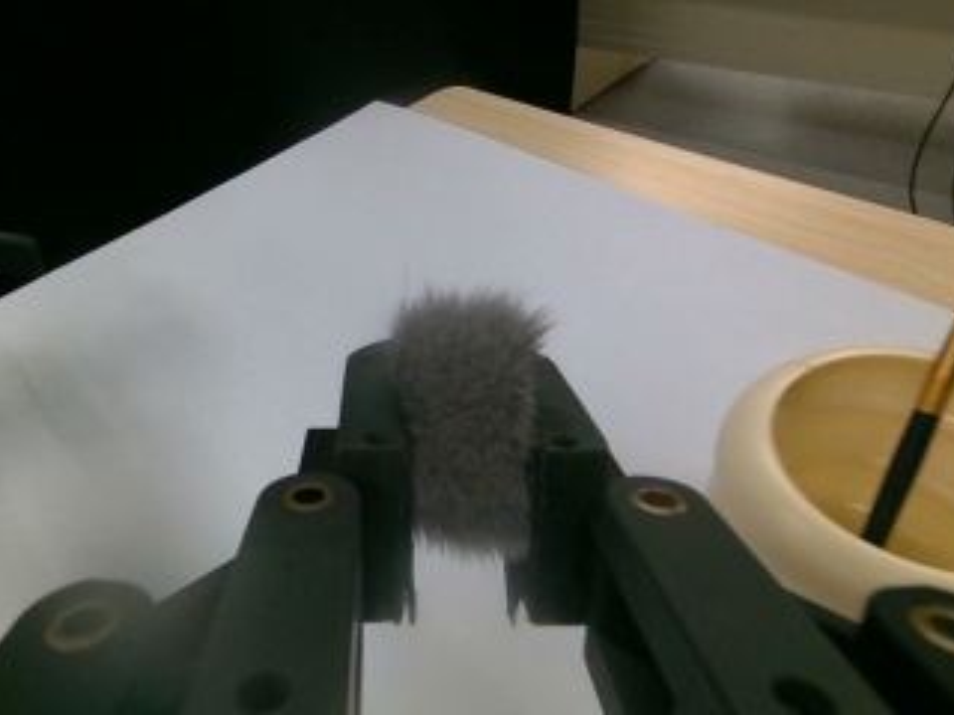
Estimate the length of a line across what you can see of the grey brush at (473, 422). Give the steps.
Actual size ≈ 1.7 cm
Edge pixels: (402, 416), (533, 427)
Apparent size = sqrt((533 - 402)^2 + (427 - 416)^2) = 131 px
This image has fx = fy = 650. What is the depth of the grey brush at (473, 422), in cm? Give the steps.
Depth = focal length * actual size / apparent size = 650 * 1.7 / 131 = 8.4 cm
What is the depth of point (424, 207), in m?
0.519
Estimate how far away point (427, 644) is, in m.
0.275
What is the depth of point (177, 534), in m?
0.342
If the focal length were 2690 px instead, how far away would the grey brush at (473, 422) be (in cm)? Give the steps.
Depth = focal length * actual size / apparent size = 2690 * 1.7 / 131 = 34.9 cm
